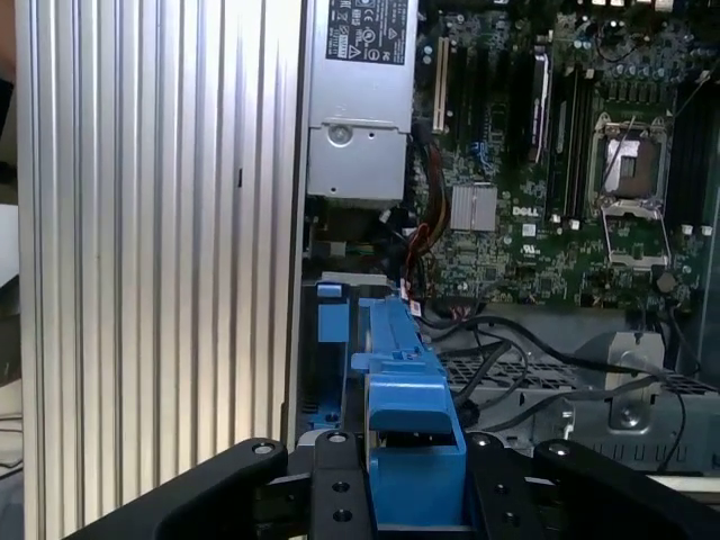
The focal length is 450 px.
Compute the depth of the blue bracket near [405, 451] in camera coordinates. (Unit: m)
0.10 m
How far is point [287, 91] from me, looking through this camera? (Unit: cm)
46 cm
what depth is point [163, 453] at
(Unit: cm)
47 cm
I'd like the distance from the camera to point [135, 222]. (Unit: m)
0.47 m
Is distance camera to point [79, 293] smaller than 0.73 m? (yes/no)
yes
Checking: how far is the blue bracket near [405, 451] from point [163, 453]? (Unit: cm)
45 cm
